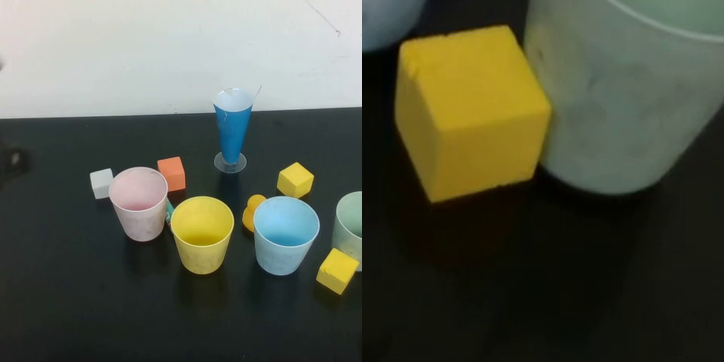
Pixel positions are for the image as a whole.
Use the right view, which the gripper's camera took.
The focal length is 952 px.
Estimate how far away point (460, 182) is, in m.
0.310
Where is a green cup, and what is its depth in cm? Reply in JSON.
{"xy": [652, 24], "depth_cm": 26.0}
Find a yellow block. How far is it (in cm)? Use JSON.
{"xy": [470, 112], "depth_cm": 29.1}
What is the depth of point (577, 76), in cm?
28.8
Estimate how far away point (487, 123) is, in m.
0.292
